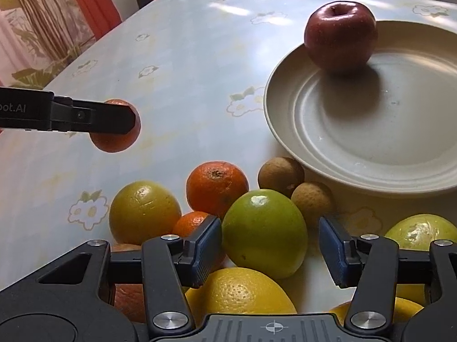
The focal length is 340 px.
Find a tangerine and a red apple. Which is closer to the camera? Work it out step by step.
Tangerine: pixel (217, 186), depth ~ 20.2 cm
Red apple: pixel (340, 36), depth ~ 24.7 cm
Comparison: 20.2 < 24.7
Closer to the camera: tangerine
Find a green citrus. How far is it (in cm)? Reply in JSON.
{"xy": [264, 234], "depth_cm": 13.9}
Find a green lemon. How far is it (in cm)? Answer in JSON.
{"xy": [426, 231], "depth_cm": 14.1}
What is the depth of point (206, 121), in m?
0.29
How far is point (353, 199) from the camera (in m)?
0.21
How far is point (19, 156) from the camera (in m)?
0.33
